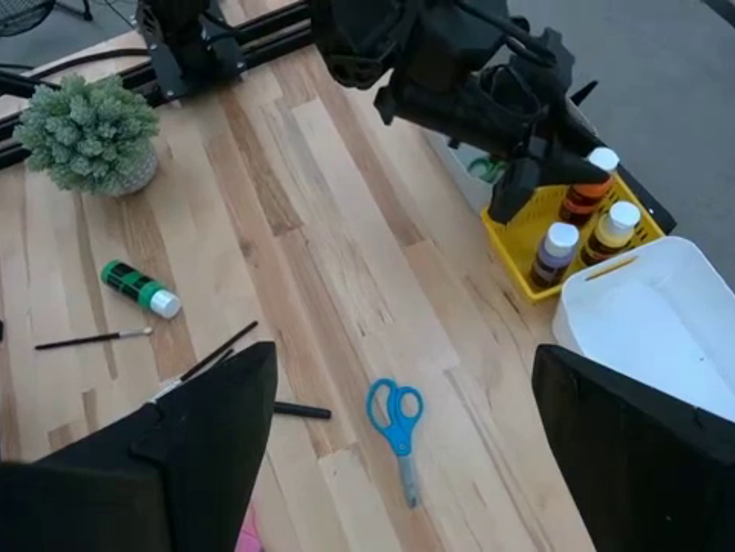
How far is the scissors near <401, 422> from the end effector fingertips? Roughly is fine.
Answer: 41 cm
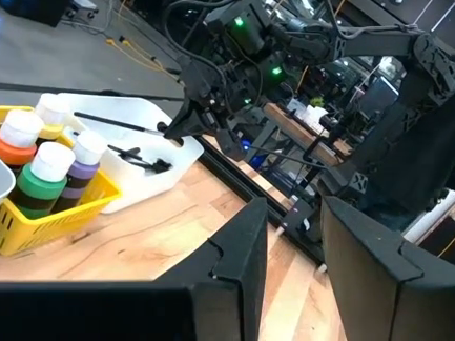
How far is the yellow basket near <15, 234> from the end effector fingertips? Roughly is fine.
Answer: 27 cm
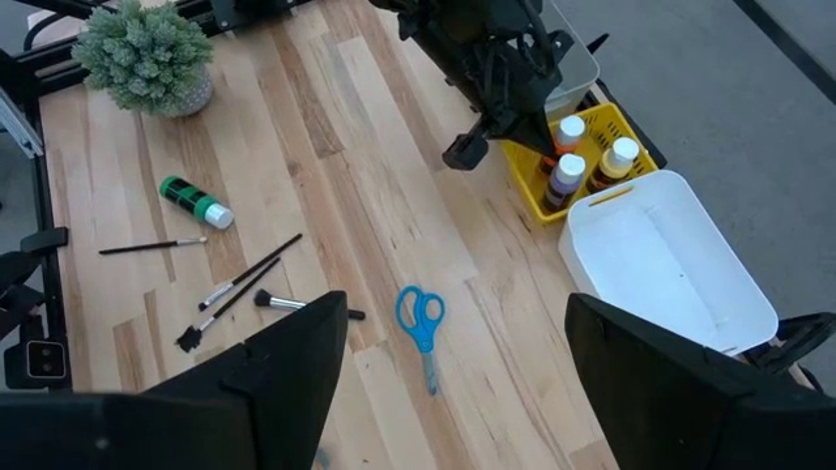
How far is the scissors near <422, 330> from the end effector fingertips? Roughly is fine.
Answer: 39 cm
